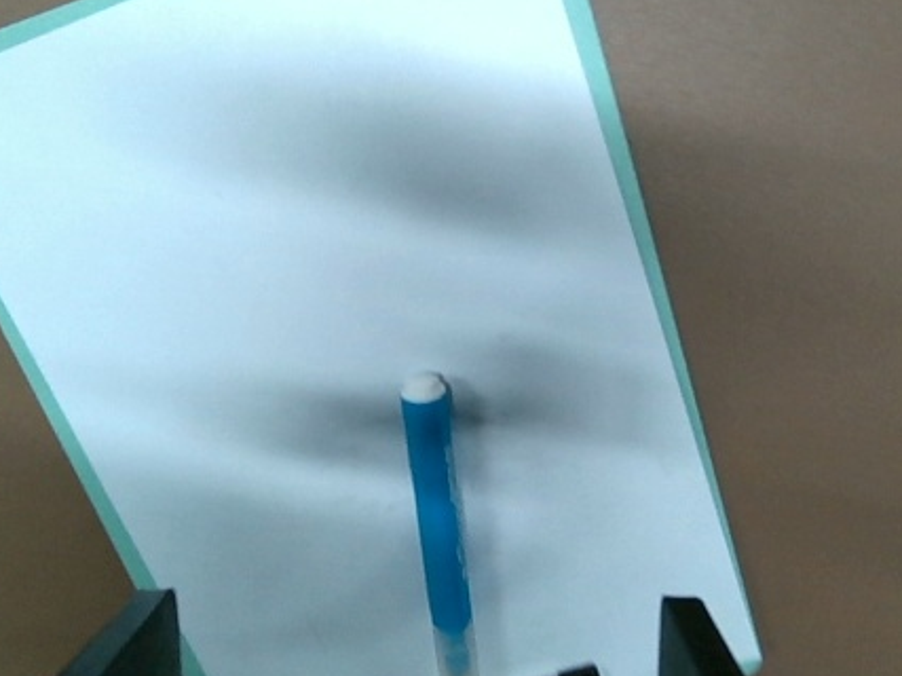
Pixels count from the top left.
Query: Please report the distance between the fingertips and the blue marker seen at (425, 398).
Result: 116mm.
